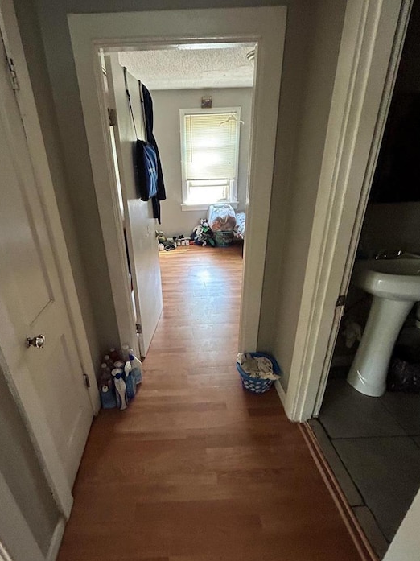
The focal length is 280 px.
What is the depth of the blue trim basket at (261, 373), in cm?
177.3
